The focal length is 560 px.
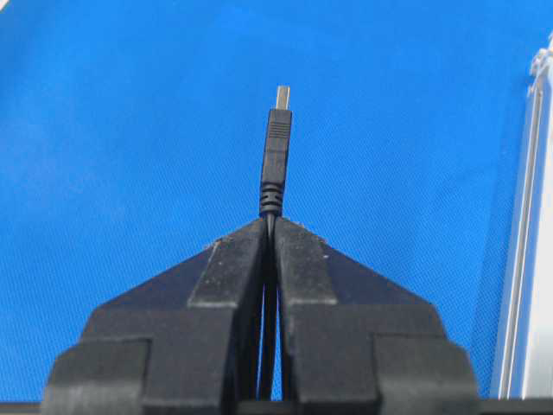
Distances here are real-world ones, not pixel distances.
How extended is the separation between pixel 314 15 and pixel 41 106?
0.151 meters

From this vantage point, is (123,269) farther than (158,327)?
Yes

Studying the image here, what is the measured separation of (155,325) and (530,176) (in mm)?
223

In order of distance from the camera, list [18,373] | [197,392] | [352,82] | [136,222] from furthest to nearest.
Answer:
[352,82], [136,222], [18,373], [197,392]

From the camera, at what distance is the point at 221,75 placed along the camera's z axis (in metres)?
0.287

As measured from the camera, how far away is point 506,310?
0.764 ft

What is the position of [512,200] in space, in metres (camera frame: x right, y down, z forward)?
(0.111, -0.007, 0.261)

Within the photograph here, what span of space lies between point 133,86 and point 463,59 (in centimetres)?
17.3

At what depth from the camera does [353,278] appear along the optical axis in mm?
107

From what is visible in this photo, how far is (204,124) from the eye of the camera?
27.3 cm

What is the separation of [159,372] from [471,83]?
0.849 ft

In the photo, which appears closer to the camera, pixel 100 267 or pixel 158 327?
pixel 158 327

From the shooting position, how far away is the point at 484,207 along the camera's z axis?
0.258m

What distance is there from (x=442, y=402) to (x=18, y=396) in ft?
0.605

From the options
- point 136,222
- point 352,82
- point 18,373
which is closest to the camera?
point 18,373

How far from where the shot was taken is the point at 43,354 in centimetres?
21.9

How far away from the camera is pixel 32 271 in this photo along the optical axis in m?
0.235

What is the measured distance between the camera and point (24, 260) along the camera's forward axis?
0.238m

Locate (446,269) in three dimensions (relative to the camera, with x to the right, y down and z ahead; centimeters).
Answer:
(7.5, 2.3, 24.3)

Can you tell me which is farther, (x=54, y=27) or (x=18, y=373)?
(x=54, y=27)

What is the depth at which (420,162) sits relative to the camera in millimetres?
267

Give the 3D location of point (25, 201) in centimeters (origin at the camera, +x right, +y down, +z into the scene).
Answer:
(-11.0, -0.7, 25.0)

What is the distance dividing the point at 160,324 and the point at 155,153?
0.187 metres
